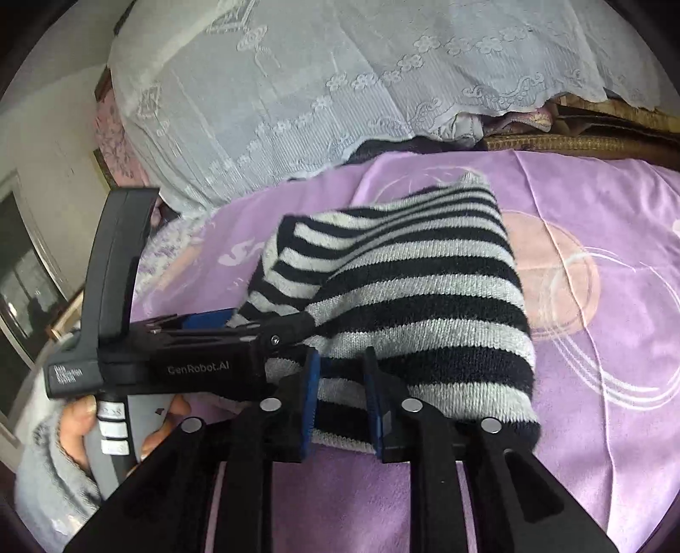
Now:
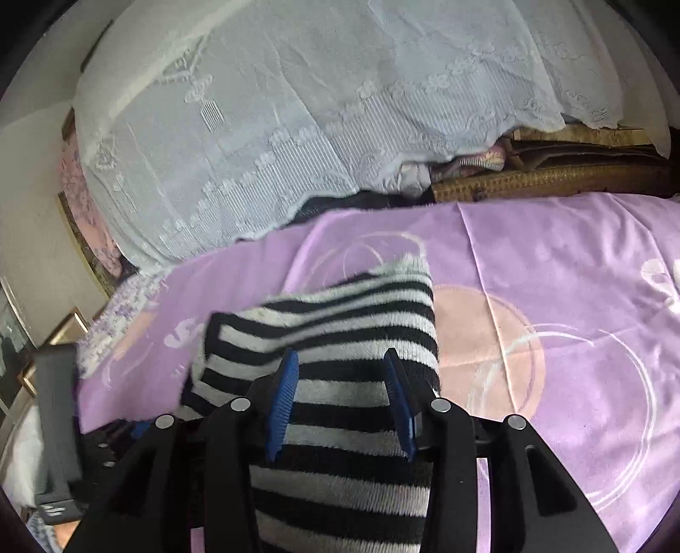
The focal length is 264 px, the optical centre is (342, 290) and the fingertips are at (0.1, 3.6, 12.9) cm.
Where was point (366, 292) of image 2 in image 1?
[437, 200]
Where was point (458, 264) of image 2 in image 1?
[517, 195]
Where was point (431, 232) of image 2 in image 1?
[490, 168]
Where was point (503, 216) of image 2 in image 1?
[555, 162]
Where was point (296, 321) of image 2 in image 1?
[370, 224]
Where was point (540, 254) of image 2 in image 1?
[588, 196]
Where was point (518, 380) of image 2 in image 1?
[578, 286]
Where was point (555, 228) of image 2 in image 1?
[600, 177]
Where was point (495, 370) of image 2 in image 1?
[558, 276]
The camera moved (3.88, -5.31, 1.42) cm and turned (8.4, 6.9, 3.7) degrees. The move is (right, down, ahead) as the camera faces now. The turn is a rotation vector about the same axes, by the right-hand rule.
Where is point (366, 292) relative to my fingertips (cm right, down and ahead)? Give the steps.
In image 1: (437, 200)
Lens distortion: too large to triangulate
Estimated depth ~ 21.5 cm
Right of the camera = (x - centre x) * depth / focal length = (366 - 342) * 21.5 / 264 = 2.0 cm
Down from the camera = (y - centre y) * depth / focal length = (292 - 290) * 21.5 / 264 = 0.2 cm
From the fingertips = (right, down, depth) - fingertips = (2.0, 0.2, 21.5) - (0.1, 3.6, 12.9) = (1.9, -3.4, 8.6) cm
Between the fingers? no
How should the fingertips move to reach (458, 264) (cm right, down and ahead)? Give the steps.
In image 1: (517, 195)
Lens distortion: too large to triangulate
Estimated depth ~ 25.0 cm
Right of the camera ~ 11.9 cm
Down from the camera ~ -2.7 cm
From the fingertips = (right, down, depth) - fingertips = (11.9, -2.7, 25.0) - (0.1, 3.6, 12.9) = (11.8, -6.3, 12.1) cm
Between the fingers? no
